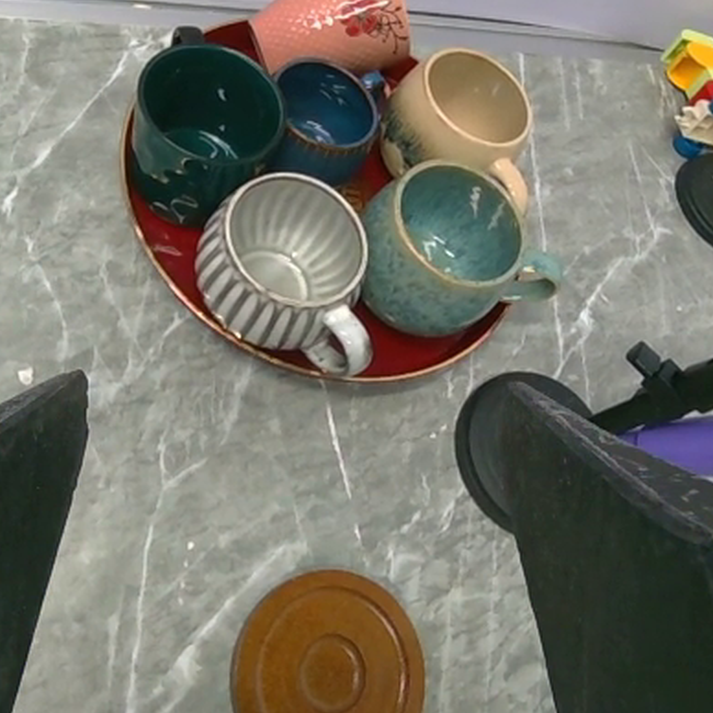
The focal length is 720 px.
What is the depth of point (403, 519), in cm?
44.9
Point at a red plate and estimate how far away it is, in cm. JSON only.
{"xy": [405, 355], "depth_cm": 48.3}
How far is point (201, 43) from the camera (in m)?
0.44
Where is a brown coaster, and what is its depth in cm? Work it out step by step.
Pixel: (328, 662)
Endpoints: (234, 657), (421, 657)
Span in the image = 421 - 234 = 187 px
Actual span ≈ 10.7 cm
Depth = focal length × actual span / span in the image = 720 × 10.7 / 187 = 41.2 cm
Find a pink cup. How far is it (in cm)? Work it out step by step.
Pixel: (344, 19)
Endpoints: (257, 49), (402, 1)
Span in the image = √((402 - 257)² + (49 - 1)²) = 153 px
Actual span ≈ 10.6 cm
Depth = focal length × actual span / span in the image = 720 × 10.6 / 153 = 49.9 cm
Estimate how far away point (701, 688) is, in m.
0.07
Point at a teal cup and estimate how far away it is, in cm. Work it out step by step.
Pixel: (445, 239)
Endpoints: (419, 164), (475, 320)
Span in the image = √((475 - 419)² + (320 - 164)²) = 166 px
Actual span ≈ 10.4 cm
Depth = focal length × actual span / span in the image = 720 × 10.4 / 166 = 45.1 cm
